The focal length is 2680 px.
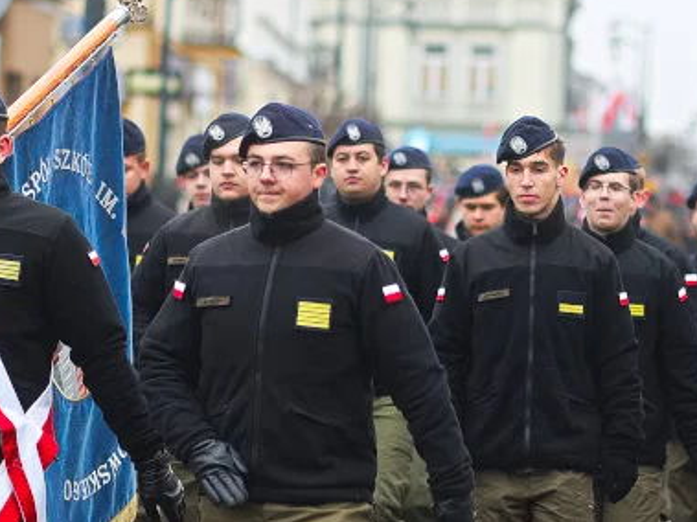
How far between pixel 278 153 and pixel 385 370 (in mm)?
678

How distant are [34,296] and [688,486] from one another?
4.99 metres

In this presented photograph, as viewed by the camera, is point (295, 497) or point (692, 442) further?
point (692, 442)

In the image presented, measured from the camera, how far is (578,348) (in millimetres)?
9355

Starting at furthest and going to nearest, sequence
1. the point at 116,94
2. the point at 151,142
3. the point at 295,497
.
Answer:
1. the point at 151,142
2. the point at 116,94
3. the point at 295,497

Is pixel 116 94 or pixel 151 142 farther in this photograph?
pixel 151 142

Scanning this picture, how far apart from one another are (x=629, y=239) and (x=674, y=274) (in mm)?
327

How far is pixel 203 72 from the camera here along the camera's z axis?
5302cm

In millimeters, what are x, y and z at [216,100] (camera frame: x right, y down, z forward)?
(-3089, -3759, 62789)

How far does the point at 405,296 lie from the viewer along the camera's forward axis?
7568 mm

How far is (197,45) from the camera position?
59.8m

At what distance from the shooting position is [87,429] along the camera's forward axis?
8.46 metres

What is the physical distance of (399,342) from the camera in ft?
24.6

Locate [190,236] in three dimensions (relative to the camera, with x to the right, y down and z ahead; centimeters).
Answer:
(-60, -9, 1023)

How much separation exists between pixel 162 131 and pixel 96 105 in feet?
105

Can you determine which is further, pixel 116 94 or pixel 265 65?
pixel 265 65

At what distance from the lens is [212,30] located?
202 ft

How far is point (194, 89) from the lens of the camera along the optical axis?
50.5 m

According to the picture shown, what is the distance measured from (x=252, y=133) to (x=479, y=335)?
2.08m

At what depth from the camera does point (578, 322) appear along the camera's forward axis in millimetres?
9338

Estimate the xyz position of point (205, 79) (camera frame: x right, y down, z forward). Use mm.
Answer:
(-2726, -3446, 51144)

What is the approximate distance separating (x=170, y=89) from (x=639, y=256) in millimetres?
25800

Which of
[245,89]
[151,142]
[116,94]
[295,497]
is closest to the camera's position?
[295,497]
